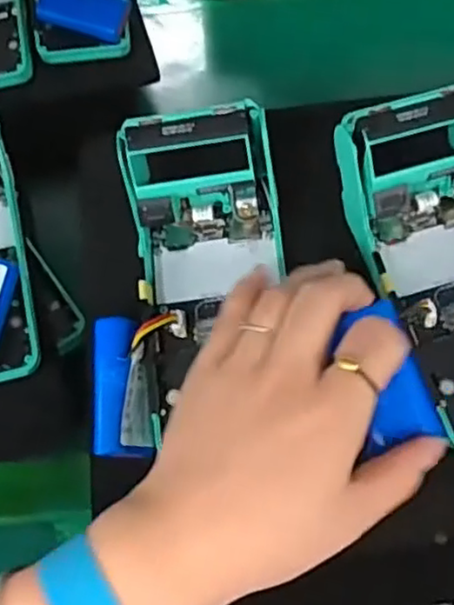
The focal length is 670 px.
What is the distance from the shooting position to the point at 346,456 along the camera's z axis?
0.257 metres

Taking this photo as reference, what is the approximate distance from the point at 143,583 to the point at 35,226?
1.171 feet

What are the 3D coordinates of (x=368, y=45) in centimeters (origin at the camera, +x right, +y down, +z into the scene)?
(15.0, -27.3, 68.8)

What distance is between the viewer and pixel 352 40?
0.683 meters

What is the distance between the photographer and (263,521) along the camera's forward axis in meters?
0.253

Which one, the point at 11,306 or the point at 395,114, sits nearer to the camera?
the point at 395,114

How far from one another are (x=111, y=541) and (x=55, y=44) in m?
0.416

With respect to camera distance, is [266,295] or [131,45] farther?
[131,45]

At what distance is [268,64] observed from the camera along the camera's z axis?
2.244 feet

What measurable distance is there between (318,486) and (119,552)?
7.7 cm

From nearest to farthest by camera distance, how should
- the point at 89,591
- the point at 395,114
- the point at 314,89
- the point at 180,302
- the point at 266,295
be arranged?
the point at 89,591 → the point at 266,295 → the point at 395,114 → the point at 180,302 → the point at 314,89

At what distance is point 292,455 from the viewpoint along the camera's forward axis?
9.89 inches

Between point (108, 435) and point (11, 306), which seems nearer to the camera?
point (108, 435)

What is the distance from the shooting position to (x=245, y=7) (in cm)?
66.1

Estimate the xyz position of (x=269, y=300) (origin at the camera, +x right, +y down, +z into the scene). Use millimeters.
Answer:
(18, -1, 285)

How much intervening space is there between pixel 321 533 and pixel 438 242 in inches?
6.71

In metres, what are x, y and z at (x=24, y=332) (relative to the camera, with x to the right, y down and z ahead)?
(-0.113, 0.016, 0.378)

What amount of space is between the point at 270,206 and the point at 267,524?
16.0cm

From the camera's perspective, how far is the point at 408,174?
0.325 metres

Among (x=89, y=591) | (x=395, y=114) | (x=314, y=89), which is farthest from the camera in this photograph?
(x=314, y=89)

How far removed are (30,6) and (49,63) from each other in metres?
0.047

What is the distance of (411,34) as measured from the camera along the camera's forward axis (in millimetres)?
690

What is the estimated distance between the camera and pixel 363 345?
257mm
